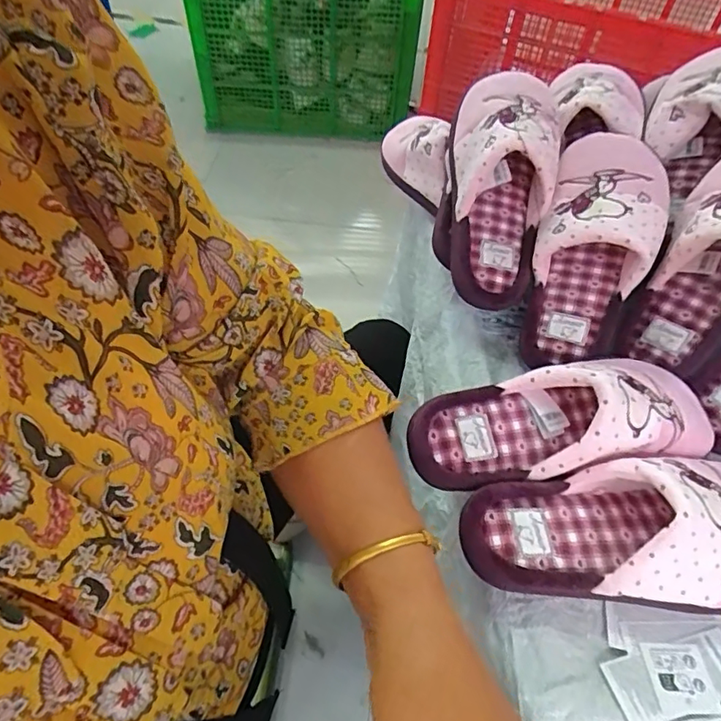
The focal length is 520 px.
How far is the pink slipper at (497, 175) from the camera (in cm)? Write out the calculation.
Opposite edges: (503, 70), (503, 309)
Real span across the view ≈ 22.4 cm
Span in the image = 309 - 70 = 239 px
Depth = focal length × real span / span in the image = 520 × 22.4 / 239 = 48.7 cm
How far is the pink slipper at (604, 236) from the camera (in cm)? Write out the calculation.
Opposite edges: (632, 136), (561, 363)
Real span across the view ≈ 21.9 cm
Span in the image = √((632 - 561)² + (363 - 136)²) = 238 px
Depth = focal length × real span / span in the image = 520 × 21.9 / 238 = 47.8 cm
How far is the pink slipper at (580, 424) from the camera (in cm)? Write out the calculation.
Opposite edges: (406, 444), (700, 401)
Real span across the view ≈ 22.7 cm
Span in the image = √((700 - 406)² + (444 - 401)²) = 297 px
Depth = focal length × real span / span in the image = 520 × 22.7 / 297 = 39.7 cm
